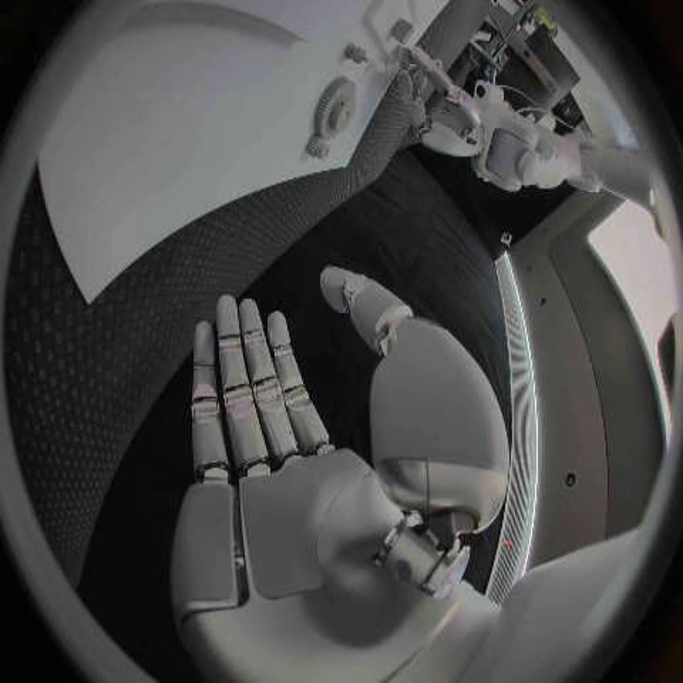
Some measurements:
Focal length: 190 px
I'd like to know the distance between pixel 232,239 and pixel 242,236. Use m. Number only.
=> 0.016
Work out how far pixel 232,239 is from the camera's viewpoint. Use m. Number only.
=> 0.177
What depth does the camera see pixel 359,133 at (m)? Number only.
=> 0.246
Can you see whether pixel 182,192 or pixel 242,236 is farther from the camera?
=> pixel 242,236
